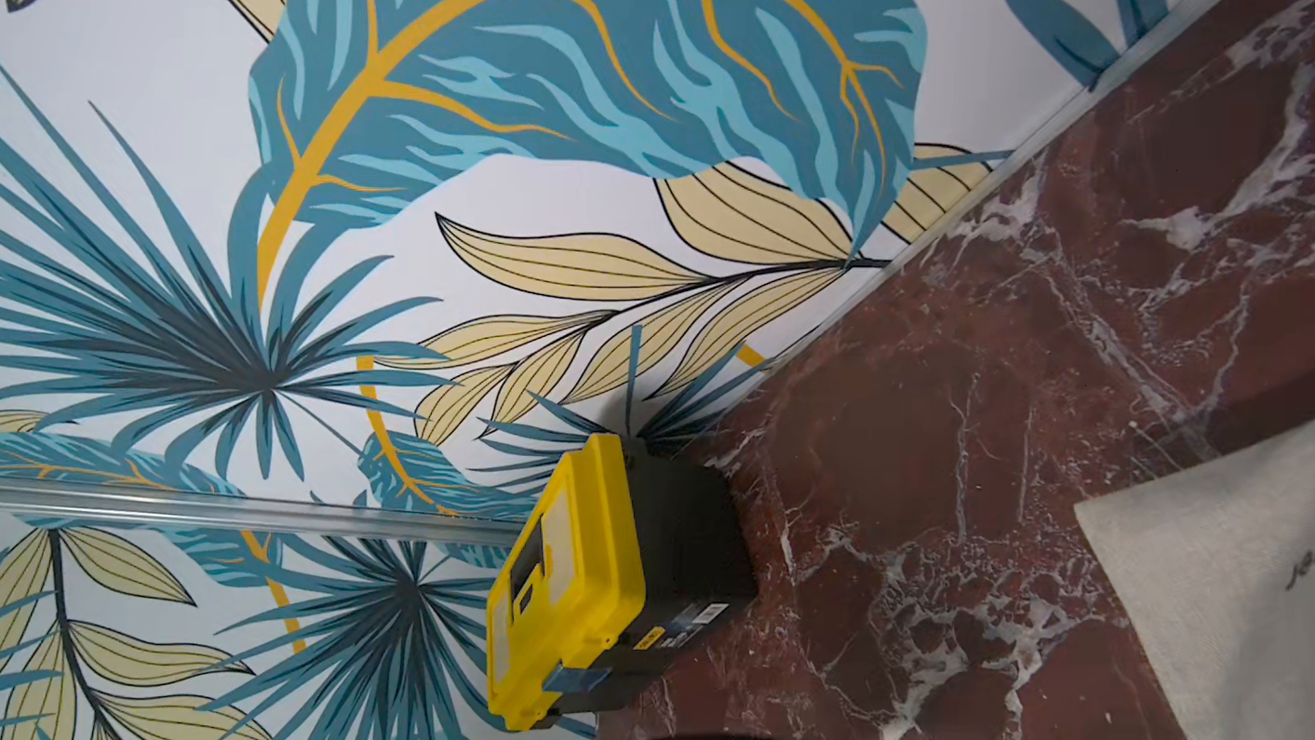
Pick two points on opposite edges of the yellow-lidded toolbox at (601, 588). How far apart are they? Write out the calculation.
Actual size ≈ 21.4 cm
Endpoints: (534, 508), (666, 665)
Size in pixels = √((666 - 534)² + (665 - 508)²) = 205 px
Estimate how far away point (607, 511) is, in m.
0.56
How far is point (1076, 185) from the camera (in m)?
0.37
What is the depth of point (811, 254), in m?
0.52
